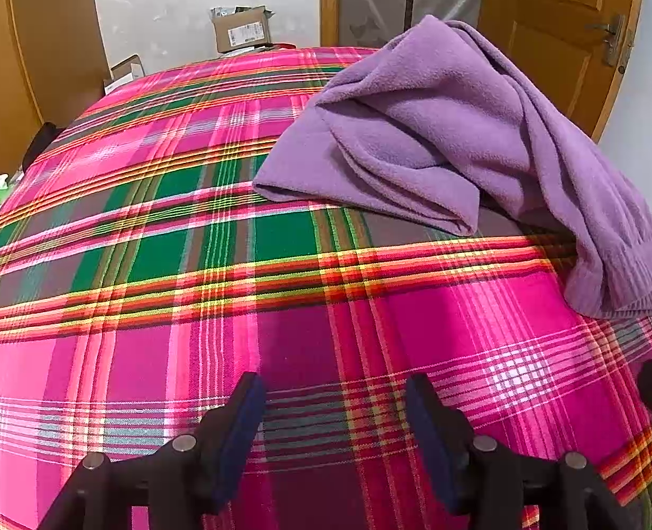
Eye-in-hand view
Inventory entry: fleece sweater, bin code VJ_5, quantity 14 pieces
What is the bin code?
VJ_5
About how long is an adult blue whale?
About 25 to 30 metres
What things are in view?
Plaid cloth, purple garment, cardboard box, door, gripper jaws
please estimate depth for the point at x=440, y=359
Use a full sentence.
The estimated depth of the point at x=440, y=359 from the camera is 0.129 m.
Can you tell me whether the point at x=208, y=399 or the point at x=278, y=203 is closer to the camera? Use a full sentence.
Between the point at x=208, y=399 and the point at x=278, y=203, the one more in the foreground is the point at x=208, y=399.
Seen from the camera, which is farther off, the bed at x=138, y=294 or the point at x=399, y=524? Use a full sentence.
Between the bed at x=138, y=294 and the point at x=399, y=524, the more distant from the lens is the bed at x=138, y=294.
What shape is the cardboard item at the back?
It is roughly a rectangular box.
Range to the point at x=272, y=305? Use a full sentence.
Measured from the camera, the point at x=272, y=305 is 0.149 m away.
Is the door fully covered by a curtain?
No, the door's surface and handle can be seen.
